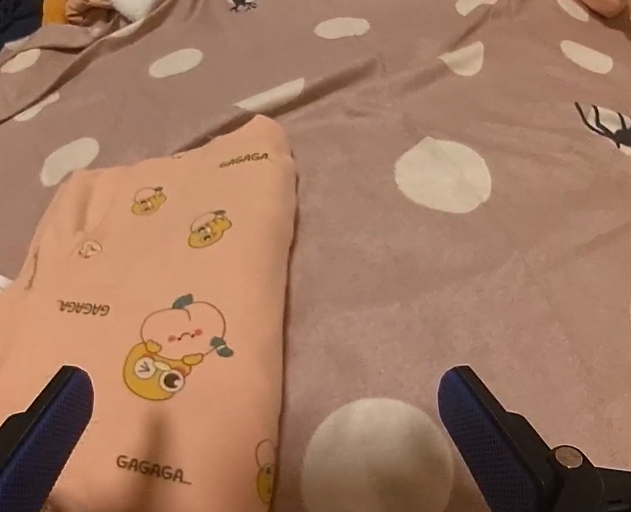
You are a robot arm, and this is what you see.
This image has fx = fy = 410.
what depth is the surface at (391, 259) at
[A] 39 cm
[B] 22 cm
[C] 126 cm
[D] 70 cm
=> [B]
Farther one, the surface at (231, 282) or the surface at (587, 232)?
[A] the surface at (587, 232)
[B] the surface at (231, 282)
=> [A]
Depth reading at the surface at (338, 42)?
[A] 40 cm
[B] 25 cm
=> [A]
